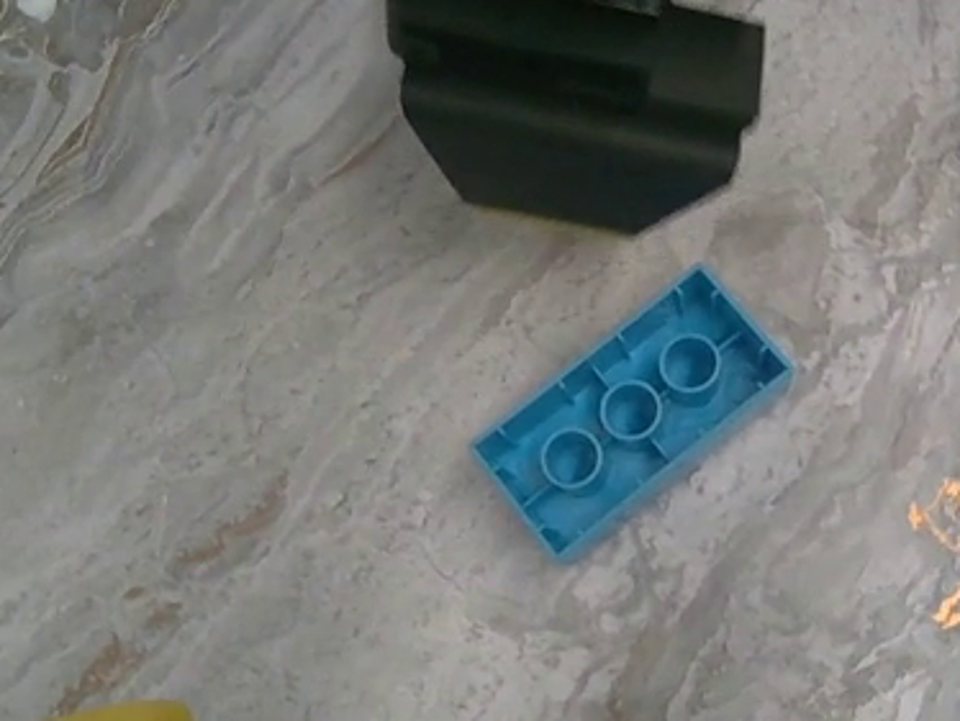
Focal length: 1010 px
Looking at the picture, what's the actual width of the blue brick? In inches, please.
1.3

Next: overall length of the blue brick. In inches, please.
2.6

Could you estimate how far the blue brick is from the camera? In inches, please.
8.7

